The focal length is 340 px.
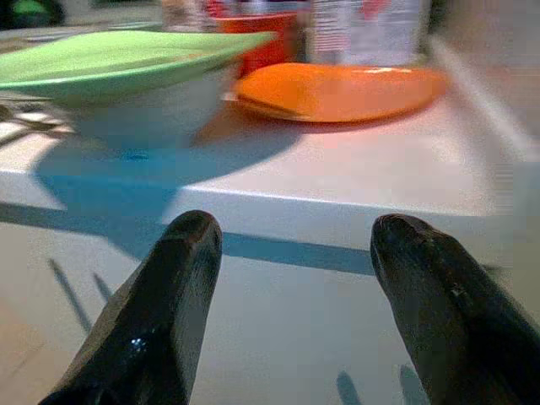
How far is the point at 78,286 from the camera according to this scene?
0.363 meters

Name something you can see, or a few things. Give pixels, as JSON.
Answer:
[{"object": "orange plate", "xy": [337, 89]}]

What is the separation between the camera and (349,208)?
0.186 metres

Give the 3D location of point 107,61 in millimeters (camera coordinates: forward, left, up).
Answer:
(288, 138, 118)

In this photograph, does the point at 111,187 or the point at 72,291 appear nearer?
the point at 111,187

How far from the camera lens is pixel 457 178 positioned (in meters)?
0.197

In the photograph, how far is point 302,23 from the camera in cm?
45.6

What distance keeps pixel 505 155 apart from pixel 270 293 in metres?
0.180

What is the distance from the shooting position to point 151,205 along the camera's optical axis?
234mm

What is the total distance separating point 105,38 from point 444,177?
1.017 feet

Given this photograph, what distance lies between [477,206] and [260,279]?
6.12 inches

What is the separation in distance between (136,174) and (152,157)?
0.079 feet

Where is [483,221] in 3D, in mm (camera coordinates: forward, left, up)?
(165, -104, -10)

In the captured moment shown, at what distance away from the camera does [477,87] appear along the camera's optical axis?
249 mm

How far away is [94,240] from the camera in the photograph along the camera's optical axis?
0.303 meters

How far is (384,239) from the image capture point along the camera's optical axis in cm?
9.5

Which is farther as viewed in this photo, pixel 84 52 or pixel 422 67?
pixel 422 67

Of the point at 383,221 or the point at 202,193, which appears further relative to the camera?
the point at 202,193
